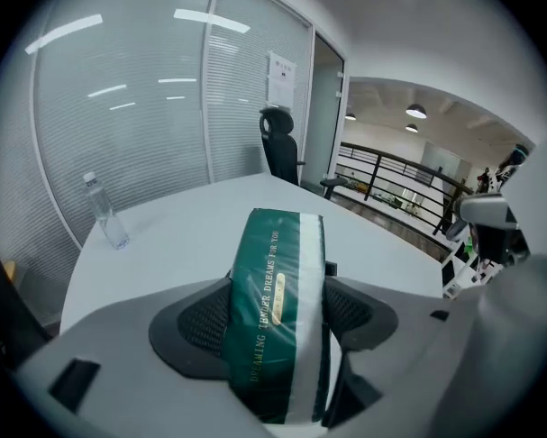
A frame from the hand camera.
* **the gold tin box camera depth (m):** no gold tin box visible
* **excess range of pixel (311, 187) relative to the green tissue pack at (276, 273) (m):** 2.24
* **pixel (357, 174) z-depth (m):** 2.33
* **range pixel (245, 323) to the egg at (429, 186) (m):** not visible
